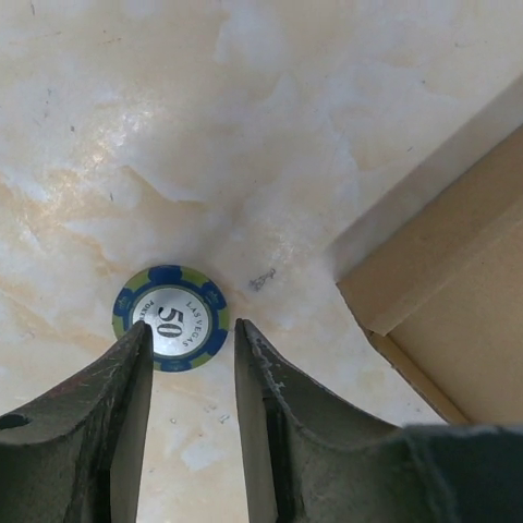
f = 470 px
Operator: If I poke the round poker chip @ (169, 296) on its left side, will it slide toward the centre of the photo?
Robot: Yes.
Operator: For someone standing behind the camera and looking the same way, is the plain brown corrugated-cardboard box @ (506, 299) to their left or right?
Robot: Right.
